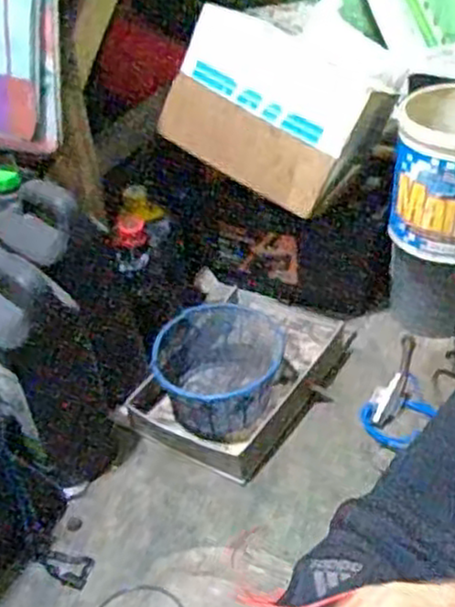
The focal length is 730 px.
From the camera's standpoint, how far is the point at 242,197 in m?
1.19

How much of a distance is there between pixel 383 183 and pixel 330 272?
166 mm

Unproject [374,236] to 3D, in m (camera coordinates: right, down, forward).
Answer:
(0.240, -0.108, 1.183)

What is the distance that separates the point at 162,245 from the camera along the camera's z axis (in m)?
1.08

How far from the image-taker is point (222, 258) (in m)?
1.22

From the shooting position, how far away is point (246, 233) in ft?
3.95

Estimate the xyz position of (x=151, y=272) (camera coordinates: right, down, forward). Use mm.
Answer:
(-112, -45, 1078)

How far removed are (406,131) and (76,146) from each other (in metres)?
0.44

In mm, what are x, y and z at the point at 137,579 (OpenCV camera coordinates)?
(-107, 330, 855)

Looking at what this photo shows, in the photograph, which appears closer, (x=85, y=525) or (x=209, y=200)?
(x=85, y=525)

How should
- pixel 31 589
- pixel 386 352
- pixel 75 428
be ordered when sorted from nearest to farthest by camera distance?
pixel 31 589, pixel 75 428, pixel 386 352

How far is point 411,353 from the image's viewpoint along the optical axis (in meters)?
1.12

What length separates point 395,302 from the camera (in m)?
1.18

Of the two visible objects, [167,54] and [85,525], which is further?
[167,54]

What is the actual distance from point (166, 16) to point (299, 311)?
49.5cm

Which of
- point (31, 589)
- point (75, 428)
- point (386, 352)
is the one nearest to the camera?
point (31, 589)

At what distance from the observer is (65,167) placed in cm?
97.2

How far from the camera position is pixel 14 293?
33.59 inches

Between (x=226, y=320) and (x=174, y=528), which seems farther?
(x=226, y=320)

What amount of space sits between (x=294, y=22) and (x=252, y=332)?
1.976 feet

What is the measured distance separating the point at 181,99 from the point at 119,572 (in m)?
0.64

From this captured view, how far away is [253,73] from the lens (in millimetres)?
1050

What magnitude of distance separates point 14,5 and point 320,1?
66.9cm
